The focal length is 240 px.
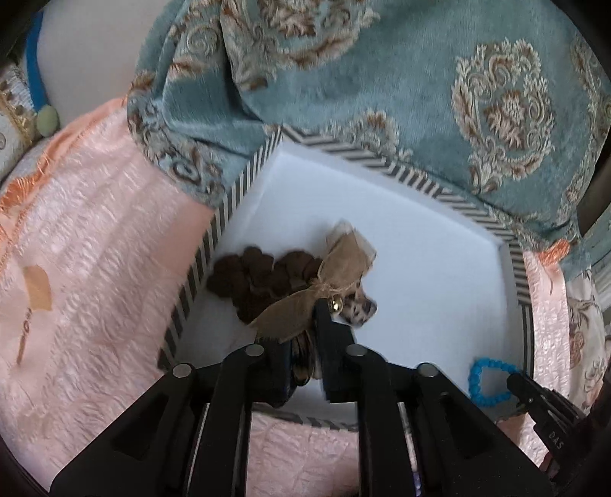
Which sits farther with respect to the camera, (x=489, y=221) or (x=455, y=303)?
(x=489, y=221)

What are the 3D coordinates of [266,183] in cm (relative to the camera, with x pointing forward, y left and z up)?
(20.6, 3.2, 6.1)

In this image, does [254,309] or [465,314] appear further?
[465,314]

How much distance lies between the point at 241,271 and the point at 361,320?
88 millimetres

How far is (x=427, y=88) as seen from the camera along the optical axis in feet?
0.62

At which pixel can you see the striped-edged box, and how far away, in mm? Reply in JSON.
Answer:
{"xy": [233, 199], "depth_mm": 169}

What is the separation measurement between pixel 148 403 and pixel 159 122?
25.6 cm

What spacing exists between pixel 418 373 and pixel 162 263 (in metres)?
0.17

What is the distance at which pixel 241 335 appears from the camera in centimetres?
14.0

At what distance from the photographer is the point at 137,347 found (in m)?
0.12

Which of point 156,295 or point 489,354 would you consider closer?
point 156,295

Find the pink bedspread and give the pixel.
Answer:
(96, 214)

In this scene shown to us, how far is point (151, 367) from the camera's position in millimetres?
119

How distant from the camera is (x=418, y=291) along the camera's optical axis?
0.618 ft

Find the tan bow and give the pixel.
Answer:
(288, 315)

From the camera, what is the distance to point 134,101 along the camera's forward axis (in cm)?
17.3

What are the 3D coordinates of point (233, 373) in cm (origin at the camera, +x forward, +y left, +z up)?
(6.5, 2.2, -3.9)

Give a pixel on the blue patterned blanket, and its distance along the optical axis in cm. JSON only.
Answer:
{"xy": [420, 77], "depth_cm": 18.1}

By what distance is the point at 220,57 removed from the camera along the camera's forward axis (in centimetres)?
16.9

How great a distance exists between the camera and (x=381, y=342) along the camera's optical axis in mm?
160

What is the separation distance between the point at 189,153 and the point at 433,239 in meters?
0.27
